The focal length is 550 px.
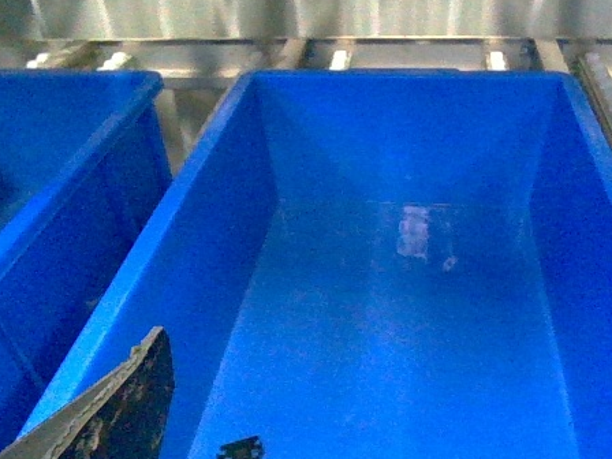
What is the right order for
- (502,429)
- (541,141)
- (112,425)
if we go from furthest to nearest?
(541,141)
(502,429)
(112,425)

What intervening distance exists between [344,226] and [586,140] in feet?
0.971

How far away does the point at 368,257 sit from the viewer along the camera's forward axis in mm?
630

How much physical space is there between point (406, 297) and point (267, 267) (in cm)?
16.4

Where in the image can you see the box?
(321, 153)

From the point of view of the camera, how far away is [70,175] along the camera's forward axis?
1.545ft

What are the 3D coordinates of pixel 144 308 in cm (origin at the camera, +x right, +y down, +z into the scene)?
(-10.8, 5.3, 37.5)

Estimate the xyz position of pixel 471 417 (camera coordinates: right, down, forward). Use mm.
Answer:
(140, 159, 445)

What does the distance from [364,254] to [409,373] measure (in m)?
0.179

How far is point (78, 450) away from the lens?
74 millimetres

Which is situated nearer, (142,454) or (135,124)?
(142,454)

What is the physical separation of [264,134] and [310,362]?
0.300 meters

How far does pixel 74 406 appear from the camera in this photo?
0.081 m

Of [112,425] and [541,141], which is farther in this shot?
[541,141]

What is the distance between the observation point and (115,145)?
55.3cm

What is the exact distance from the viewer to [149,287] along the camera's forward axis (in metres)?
0.385

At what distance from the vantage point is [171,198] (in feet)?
1.495

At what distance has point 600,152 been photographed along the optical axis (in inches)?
18.79
